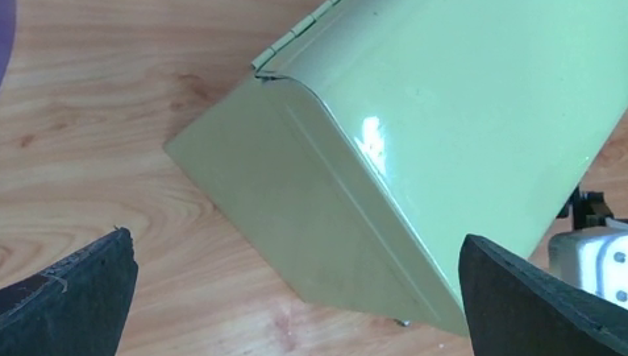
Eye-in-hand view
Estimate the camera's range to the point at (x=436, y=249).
about 9.3 inches
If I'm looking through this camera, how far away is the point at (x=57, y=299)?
about 3.9 inches
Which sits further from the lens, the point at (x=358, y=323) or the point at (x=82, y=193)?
the point at (x=358, y=323)
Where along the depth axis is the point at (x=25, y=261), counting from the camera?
about 13.2 inches
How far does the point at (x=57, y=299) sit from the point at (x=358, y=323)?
about 13.9 inches
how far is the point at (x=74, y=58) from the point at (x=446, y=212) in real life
about 10.2 inches
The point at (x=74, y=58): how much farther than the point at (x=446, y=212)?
about 4.8 inches
